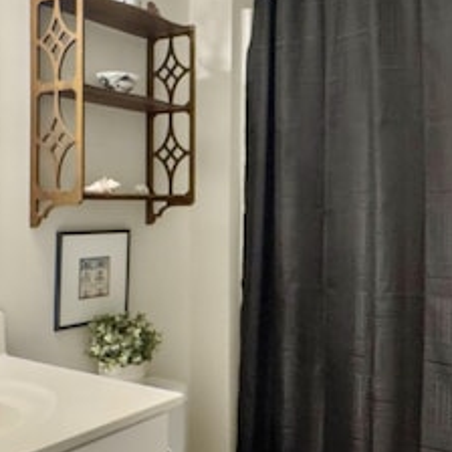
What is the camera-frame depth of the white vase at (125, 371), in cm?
161.9
